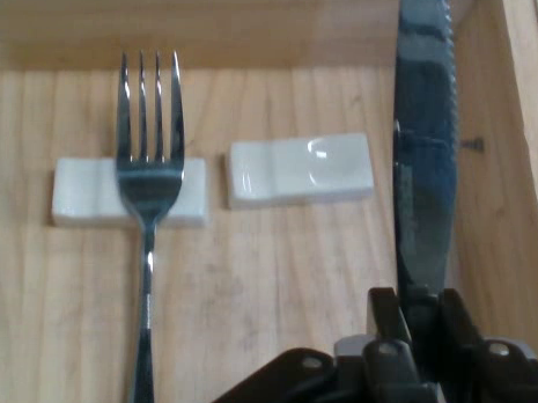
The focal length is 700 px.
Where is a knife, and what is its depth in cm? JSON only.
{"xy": [426, 144], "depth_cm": 17.1}
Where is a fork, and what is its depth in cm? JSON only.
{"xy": [148, 180], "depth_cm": 35.2}
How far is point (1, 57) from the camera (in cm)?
38.0
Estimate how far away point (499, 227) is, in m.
0.34
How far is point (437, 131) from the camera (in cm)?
17.0
